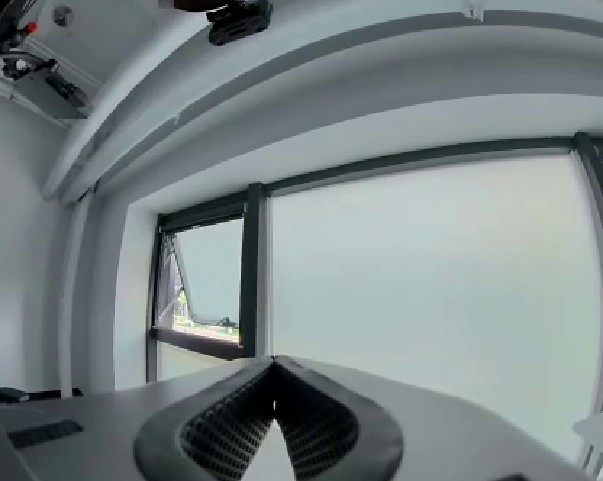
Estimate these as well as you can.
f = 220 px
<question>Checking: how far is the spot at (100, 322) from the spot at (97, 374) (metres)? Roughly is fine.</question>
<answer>0.44</answer>
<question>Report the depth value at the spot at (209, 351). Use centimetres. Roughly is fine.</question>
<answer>104</answer>
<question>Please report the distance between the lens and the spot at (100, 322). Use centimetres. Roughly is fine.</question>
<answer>114</answer>
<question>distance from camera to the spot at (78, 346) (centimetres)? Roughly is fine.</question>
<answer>120</answer>
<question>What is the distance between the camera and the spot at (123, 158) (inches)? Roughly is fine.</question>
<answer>46</answer>
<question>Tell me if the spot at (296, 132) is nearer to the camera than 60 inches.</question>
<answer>yes</answer>
